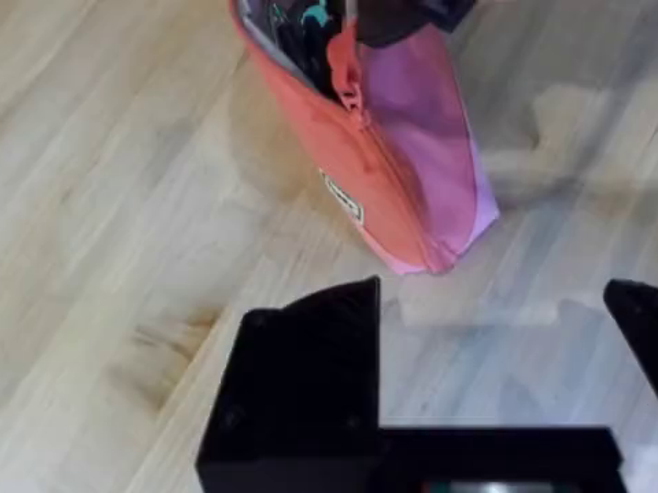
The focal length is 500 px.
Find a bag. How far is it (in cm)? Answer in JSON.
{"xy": [380, 122], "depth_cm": 24.2}
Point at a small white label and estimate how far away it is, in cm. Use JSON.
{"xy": [352, 207], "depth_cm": 28.8}
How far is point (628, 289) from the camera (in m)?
0.189
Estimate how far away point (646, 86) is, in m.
0.329
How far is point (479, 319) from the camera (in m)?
0.304
